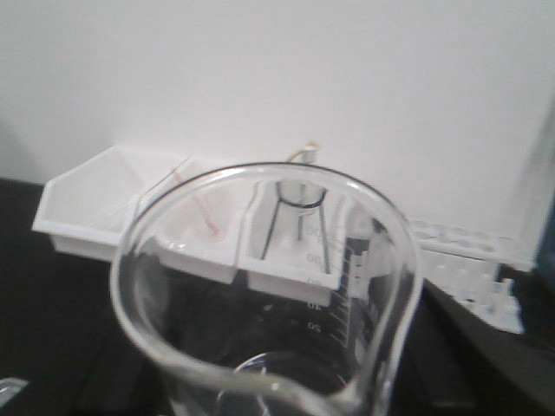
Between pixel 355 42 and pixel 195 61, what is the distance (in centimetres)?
26.8

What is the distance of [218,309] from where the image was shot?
0.125 meters

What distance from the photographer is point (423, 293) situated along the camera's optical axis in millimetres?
99

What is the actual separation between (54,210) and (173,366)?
0.680 m

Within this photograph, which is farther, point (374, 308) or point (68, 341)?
point (68, 341)

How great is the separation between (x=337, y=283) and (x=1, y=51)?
36.02 inches

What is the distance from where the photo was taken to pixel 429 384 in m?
0.076

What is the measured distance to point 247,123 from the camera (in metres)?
0.756

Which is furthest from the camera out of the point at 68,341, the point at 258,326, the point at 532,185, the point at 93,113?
the point at 93,113

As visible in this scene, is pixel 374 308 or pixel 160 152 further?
pixel 160 152

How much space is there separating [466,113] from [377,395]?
0.665 m

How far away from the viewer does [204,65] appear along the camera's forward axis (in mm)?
732

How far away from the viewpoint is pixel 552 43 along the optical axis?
1.988 feet

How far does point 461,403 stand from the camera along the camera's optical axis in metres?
0.073

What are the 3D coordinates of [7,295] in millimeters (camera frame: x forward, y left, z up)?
(596, 372, -141)

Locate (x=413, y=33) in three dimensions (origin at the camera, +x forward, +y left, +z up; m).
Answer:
(0.640, -0.202, 0.239)

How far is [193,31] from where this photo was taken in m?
0.712

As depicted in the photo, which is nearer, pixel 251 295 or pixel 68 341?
pixel 251 295

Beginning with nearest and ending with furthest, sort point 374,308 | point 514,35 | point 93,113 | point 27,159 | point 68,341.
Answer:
point 374,308, point 68,341, point 514,35, point 93,113, point 27,159

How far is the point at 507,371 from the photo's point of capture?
0.230 ft

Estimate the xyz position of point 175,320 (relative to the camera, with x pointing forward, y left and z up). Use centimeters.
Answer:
(11.2, 2.6, -3.3)

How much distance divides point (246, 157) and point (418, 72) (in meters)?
0.321

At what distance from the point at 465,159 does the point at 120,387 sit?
2.326 feet
